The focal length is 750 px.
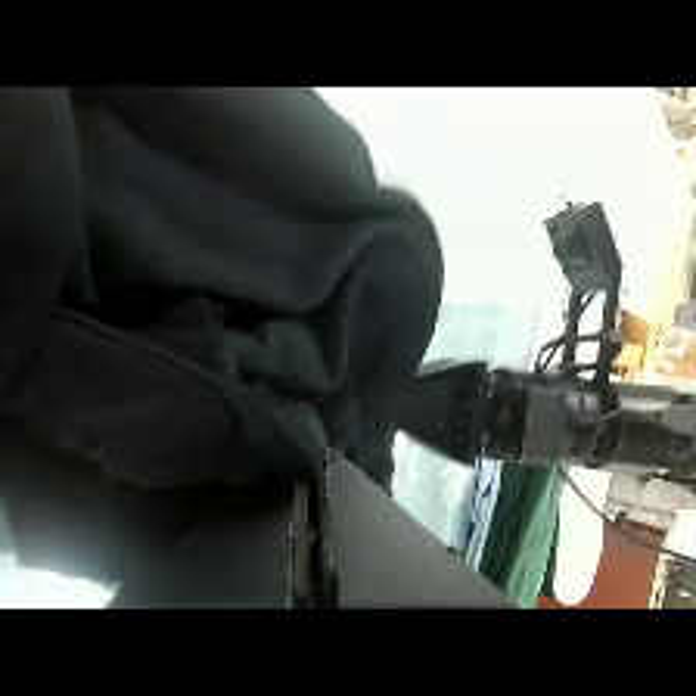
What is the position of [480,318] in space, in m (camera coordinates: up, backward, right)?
(0.036, -0.643, 0.134)

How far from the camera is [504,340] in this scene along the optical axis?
71.5 centimetres

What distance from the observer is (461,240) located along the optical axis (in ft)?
1.876

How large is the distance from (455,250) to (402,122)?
5.34 inches

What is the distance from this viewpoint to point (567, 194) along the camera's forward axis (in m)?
0.817

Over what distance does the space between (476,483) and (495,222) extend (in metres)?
0.250

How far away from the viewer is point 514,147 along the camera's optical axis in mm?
643

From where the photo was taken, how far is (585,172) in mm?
868

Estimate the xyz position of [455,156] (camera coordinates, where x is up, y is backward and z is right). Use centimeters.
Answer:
(14.5, -53.3, 9.3)

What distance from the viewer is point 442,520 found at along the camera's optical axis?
0.650 meters

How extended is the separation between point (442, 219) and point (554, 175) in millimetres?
293

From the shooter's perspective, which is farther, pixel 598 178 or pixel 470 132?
pixel 598 178

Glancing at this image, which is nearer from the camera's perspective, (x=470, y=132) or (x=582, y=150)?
(x=470, y=132)

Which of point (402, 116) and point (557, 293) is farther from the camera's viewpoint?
point (557, 293)

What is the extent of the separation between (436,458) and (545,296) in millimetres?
289

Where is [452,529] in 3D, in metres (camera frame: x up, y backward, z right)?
(-0.154, -0.676, 0.116)

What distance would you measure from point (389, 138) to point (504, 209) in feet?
0.776

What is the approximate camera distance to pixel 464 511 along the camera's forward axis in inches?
27.46

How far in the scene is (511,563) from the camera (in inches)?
31.67

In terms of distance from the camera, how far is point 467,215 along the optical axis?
57.5 centimetres

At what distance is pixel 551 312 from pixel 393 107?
1.519 feet
